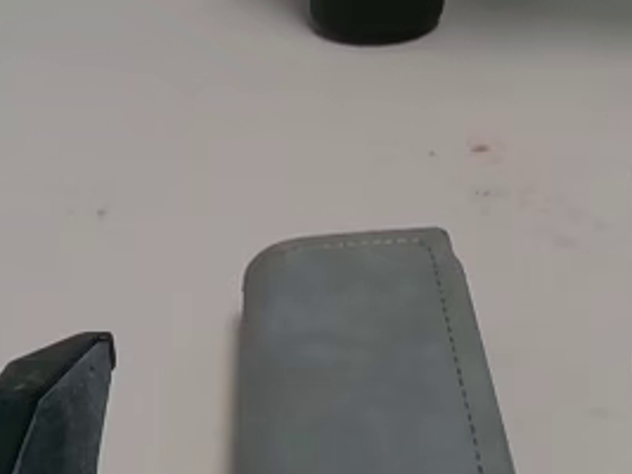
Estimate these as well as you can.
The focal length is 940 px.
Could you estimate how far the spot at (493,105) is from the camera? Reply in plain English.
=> Relative to the camera, the spot at (493,105) sits at a depth of 14.3 in.
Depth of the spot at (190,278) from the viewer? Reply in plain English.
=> The depth of the spot at (190,278) is 11.1 in.
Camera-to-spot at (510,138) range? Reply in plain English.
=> From the look of it, the spot at (510,138) is 13.4 in from the camera.
